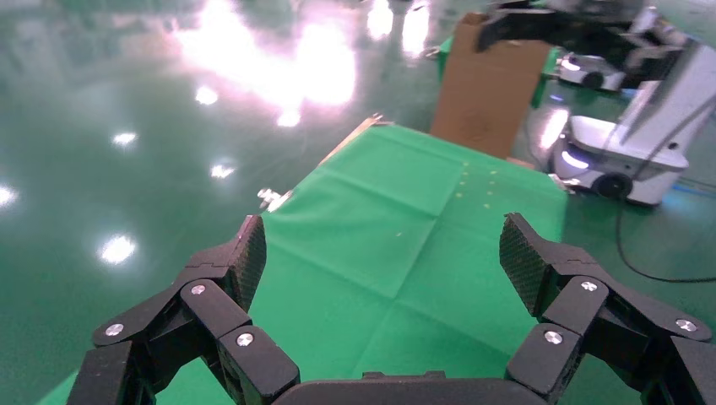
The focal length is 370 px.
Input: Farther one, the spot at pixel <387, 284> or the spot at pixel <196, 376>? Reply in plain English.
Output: Looks like the spot at pixel <387, 284>.
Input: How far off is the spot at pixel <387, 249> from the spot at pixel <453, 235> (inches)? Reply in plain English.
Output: 6.4 inches or so.
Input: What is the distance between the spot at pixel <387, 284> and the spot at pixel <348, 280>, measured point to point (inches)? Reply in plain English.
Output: approx 2.8 inches
